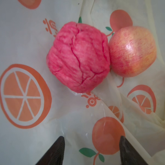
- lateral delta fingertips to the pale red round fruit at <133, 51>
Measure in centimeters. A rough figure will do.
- Estimate: 5 centimeters to the right.
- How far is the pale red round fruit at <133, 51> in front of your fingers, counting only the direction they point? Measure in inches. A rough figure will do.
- Something like 2 inches.
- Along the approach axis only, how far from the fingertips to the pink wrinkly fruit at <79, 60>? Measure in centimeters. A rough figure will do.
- Around 3 centimeters to go.
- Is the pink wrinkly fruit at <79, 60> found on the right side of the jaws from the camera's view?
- No.
